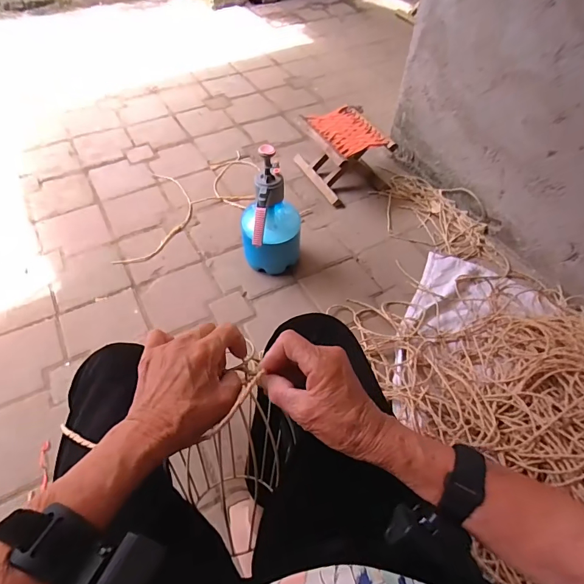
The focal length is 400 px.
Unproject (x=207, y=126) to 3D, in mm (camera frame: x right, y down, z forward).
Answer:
(-351, -683, 1650)

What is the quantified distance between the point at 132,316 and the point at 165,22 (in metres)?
2.097

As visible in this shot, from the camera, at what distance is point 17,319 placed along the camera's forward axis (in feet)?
3.363

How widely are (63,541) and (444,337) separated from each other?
96.6 centimetres

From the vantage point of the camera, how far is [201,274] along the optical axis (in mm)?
1143

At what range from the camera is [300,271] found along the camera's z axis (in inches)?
45.83

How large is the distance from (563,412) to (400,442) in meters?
0.684

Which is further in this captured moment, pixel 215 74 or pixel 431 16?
pixel 215 74

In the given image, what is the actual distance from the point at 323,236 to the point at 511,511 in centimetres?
102.7

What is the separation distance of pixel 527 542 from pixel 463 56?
4.026 ft

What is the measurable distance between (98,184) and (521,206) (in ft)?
4.521

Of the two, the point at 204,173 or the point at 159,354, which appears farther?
the point at 204,173

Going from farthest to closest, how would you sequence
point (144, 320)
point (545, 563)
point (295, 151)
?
point (295, 151), point (144, 320), point (545, 563)

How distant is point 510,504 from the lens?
0.302 m

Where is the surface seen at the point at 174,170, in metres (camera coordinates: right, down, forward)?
(-0.428, -0.445, 1.456)

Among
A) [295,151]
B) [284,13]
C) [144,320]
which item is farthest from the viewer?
[284,13]

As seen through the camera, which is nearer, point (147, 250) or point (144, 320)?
point (144, 320)

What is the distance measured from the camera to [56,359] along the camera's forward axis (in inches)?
37.75

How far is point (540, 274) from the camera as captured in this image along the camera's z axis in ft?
4.007

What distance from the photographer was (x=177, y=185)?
4.576 feet

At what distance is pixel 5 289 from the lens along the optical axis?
1095 millimetres

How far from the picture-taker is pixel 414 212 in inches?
53.82

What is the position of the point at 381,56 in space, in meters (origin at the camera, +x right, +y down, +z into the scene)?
(0.493, -1.294, 2.190)
